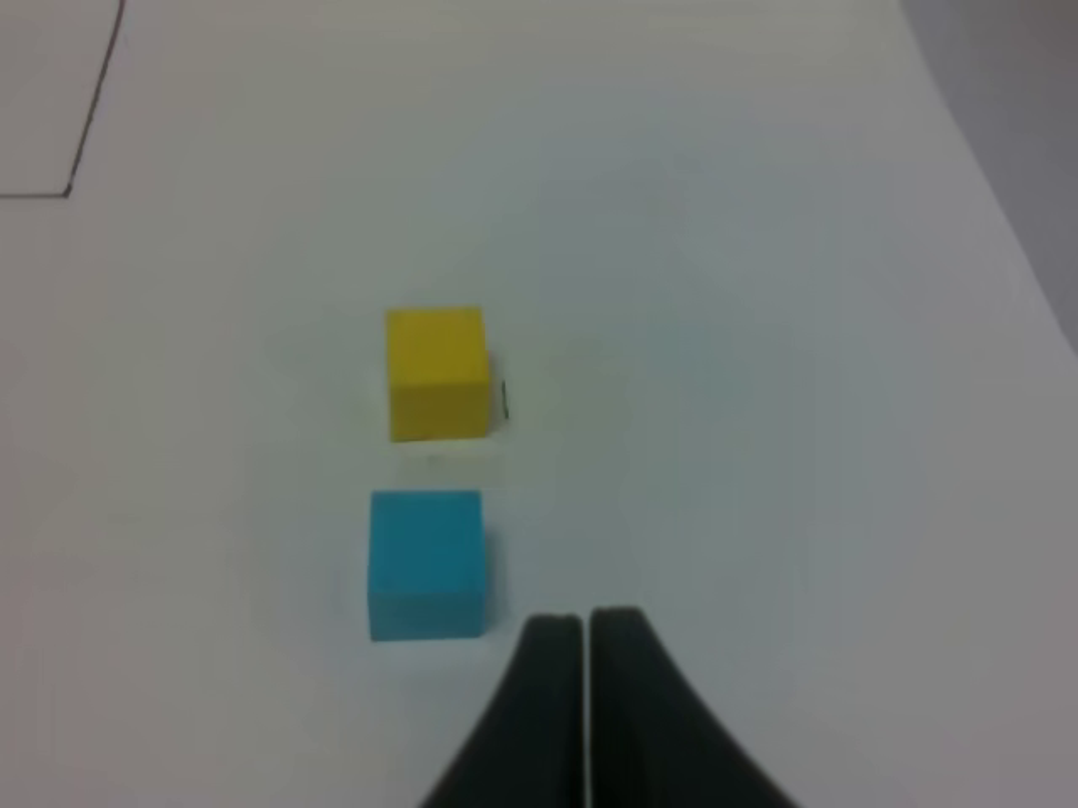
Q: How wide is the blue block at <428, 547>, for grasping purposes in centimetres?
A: 3.9 cm.
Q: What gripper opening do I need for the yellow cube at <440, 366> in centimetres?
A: 3.8 cm.
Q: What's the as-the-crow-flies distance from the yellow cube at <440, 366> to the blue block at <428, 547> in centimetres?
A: 7.9 cm.
